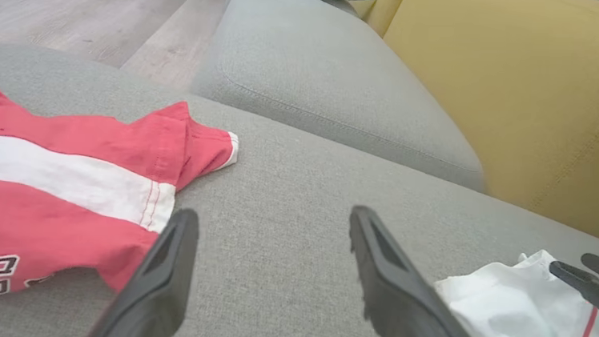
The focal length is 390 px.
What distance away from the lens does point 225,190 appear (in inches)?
11.79

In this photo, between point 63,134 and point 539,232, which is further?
point 539,232

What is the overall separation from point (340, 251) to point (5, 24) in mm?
1399

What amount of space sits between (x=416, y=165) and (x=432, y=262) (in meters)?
0.399

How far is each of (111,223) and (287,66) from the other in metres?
0.541

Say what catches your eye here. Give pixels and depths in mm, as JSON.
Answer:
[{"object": "yellow backrest", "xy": [560, 89], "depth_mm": 726}, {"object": "shirt", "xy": [520, 330], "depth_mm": 272}]

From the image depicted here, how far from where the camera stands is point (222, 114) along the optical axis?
1.396 feet

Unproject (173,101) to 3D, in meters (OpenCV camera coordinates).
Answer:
(-0.134, -0.072, 0.412)

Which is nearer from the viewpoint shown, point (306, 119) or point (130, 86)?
point (130, 86)

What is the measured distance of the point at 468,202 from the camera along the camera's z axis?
480 mm

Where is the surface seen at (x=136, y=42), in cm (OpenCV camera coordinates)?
(-61.3, -47.8, 145.0)

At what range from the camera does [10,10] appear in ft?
4.104

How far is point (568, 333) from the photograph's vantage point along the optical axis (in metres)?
0.273

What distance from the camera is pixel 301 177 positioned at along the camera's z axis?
1.180ft

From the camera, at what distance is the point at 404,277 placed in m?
0.079

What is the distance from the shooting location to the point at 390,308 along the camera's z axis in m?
0.078

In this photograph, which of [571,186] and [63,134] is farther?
[571,186]

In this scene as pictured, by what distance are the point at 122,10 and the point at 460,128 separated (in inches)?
57.48
